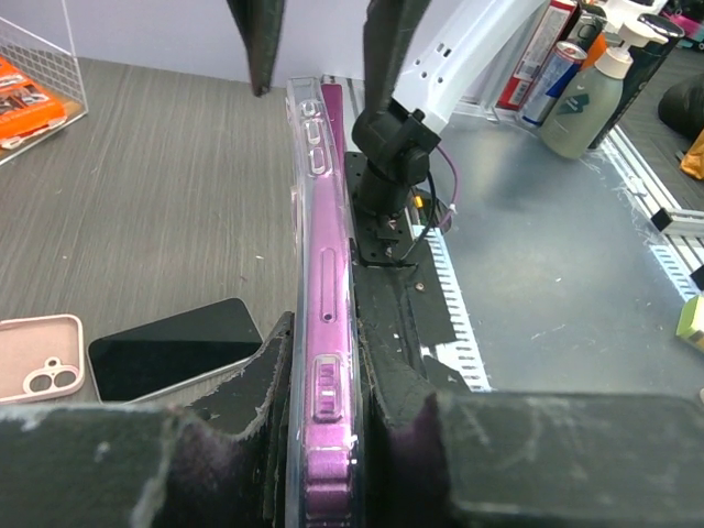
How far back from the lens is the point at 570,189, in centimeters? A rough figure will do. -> The point at 570,189 sits about 76 centimeters away.
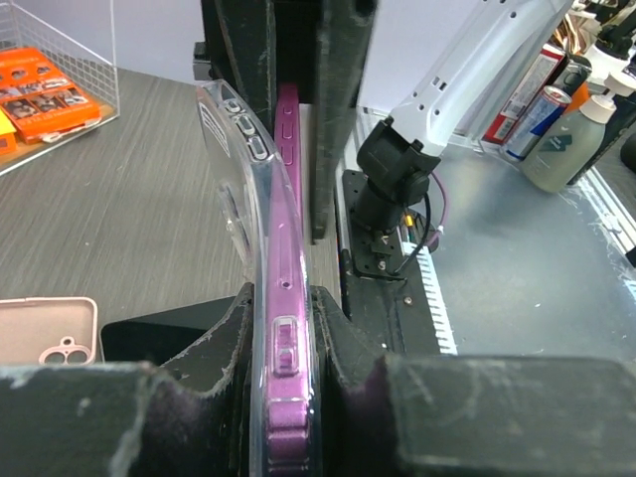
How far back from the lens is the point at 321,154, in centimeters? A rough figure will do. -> The point at 321,154 sits about 15 centimeters away.
